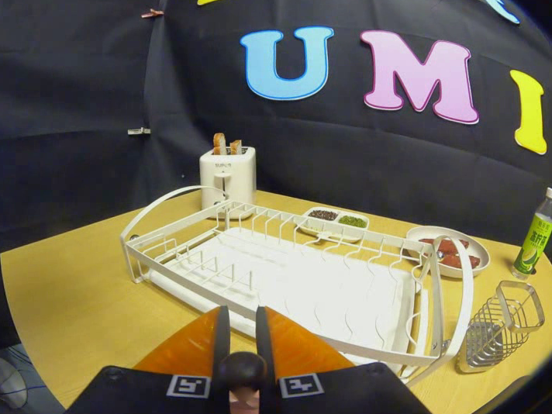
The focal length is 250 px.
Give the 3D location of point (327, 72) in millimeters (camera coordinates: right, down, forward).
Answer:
(168, -459, 653)

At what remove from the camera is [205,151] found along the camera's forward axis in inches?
36.08

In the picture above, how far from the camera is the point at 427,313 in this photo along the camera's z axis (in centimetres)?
26.3

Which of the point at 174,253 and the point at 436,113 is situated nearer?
the point at 174,253

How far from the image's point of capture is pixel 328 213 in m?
0.649

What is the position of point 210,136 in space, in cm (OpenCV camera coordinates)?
(-23.8, -30.4, 88.7)

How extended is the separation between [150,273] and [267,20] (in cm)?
92.3

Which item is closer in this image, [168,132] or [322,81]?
[322,81]

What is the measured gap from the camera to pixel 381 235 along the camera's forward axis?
1.221 ft

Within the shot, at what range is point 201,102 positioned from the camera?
0.853 meters

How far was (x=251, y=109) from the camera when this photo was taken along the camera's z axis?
0.790 metres

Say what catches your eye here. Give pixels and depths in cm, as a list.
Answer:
- orange round plate (177, 352): 8.6 cm

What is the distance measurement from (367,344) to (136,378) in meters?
0.251

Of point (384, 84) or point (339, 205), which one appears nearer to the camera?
point (384, 84)

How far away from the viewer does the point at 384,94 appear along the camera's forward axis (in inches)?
24.17

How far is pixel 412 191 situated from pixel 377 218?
15.3cm

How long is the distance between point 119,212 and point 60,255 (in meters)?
0.604

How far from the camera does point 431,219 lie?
669 millimetres
